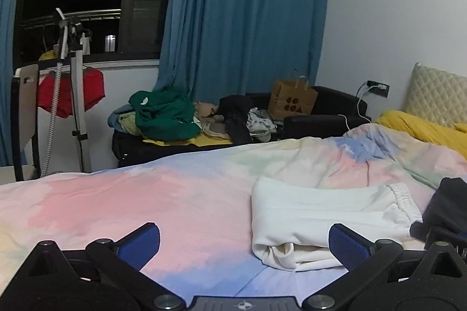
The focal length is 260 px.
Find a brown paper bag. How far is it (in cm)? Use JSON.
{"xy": [294, 97], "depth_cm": 200.7}
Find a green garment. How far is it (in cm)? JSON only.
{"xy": [165, 111], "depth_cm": 151.4}
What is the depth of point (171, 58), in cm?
168.5
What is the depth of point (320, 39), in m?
2.139
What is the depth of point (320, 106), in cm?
204.1
